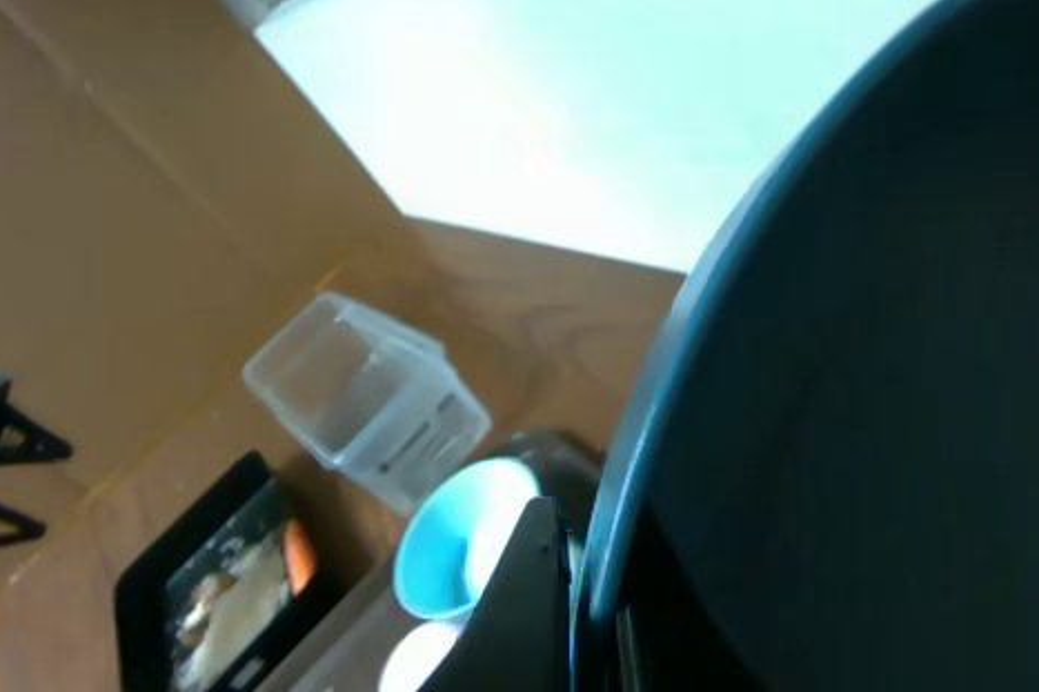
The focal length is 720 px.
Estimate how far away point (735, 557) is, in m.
0.12
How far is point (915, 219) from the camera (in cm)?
11.8
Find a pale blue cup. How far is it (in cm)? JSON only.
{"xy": [463, 521], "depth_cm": 53.5}
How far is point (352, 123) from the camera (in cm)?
106.3
